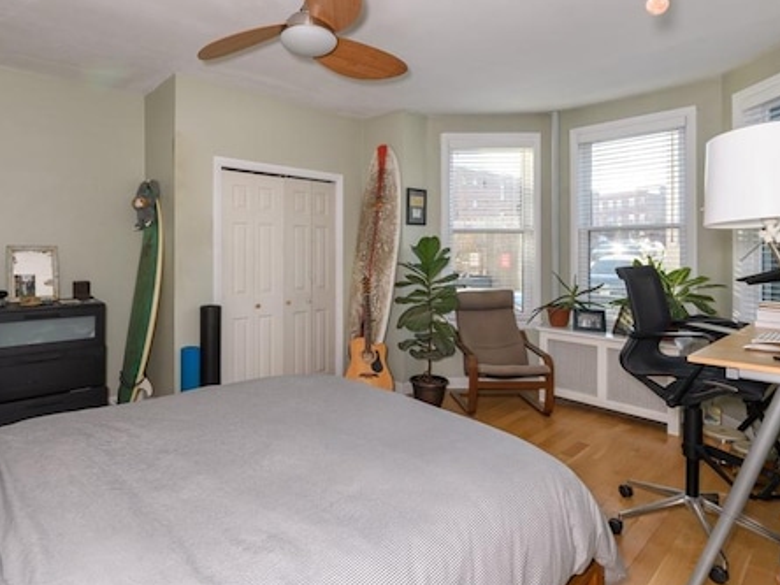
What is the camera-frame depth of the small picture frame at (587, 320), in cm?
376.8
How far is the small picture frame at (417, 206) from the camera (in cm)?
421.1
